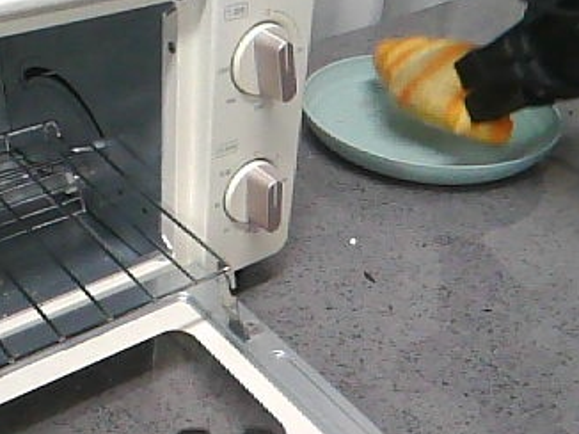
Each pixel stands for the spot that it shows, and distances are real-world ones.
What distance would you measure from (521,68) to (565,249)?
0.116 metres

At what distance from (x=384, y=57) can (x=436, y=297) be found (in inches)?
8.95

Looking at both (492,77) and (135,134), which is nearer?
(135,134)

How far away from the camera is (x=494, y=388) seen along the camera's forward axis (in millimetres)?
455

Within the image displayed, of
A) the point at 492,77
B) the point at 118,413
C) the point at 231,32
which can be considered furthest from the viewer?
the point at 492,77

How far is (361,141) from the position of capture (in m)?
0.652

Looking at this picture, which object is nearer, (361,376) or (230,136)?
(230,136)

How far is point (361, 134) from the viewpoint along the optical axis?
0.666 metres

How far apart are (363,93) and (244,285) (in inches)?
10.24

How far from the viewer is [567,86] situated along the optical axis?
55.1 cm

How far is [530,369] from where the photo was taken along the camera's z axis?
470mm

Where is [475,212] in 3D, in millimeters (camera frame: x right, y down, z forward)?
(123, -3, 594)

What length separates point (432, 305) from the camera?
509 mm

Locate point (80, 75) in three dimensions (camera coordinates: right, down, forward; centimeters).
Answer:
(-11.4, -7.7, 47.5)

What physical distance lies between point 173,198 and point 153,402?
10.2 centimetres

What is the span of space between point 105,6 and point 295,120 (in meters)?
0.126

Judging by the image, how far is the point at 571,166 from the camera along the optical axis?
65.2cm

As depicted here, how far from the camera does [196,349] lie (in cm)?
42.8

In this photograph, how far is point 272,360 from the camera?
0.409 m

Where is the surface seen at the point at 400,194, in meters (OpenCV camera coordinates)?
(0.076, -0.015, 0.608)

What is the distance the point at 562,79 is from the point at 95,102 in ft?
0.924

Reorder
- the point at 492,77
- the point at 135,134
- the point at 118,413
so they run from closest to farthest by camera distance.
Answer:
the point at 118,413 → the point at 135,134 → the point at 492,77
